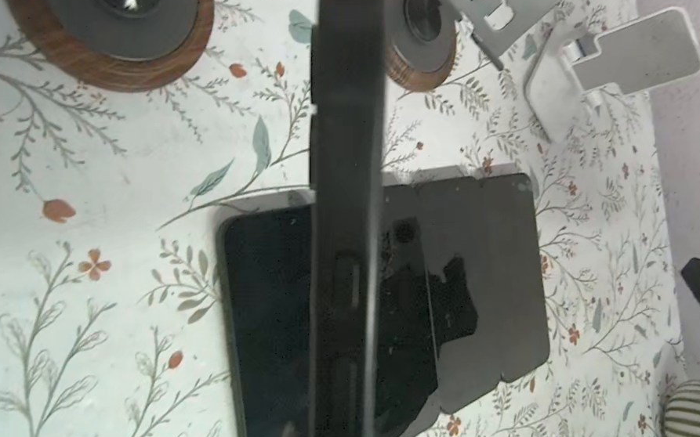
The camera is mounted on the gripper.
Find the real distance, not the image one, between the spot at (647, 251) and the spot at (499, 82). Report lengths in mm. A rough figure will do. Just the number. 315
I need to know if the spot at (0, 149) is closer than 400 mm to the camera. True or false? True
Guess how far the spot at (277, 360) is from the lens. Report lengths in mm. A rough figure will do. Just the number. 278
